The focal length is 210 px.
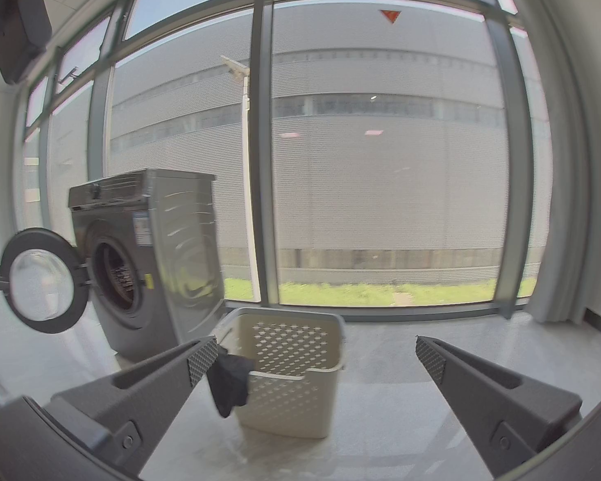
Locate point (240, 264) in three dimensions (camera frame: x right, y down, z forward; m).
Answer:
(-0.358, 0.142, 1.242)

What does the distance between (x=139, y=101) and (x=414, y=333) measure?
237.7cm

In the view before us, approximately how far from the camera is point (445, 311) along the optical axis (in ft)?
3.537

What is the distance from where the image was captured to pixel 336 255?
3.735ft

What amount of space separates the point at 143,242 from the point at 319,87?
1.056 metres

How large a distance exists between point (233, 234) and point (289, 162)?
51.3cm

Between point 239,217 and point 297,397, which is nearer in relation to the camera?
point 297,397

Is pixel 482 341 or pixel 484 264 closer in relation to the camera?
pixel 482 341

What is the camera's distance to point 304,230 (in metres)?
1.135

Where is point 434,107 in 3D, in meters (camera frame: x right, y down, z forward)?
(0.705, -0.701, 0.875)

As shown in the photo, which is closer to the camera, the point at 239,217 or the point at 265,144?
the point at 265,144

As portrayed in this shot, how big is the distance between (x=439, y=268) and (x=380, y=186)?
0.580 metres

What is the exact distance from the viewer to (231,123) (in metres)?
1.096

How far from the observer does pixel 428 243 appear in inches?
40.90

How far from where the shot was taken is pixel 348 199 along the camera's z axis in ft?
3.467

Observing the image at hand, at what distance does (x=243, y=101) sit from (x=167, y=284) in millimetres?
1007

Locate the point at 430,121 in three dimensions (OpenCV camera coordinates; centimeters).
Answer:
(67.4, -61.8, 89.8)

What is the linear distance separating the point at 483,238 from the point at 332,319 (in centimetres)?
102.8

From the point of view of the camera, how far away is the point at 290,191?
109.8 centimetres

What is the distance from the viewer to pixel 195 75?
106.9 centimetres

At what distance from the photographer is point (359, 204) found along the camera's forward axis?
3.452 ft
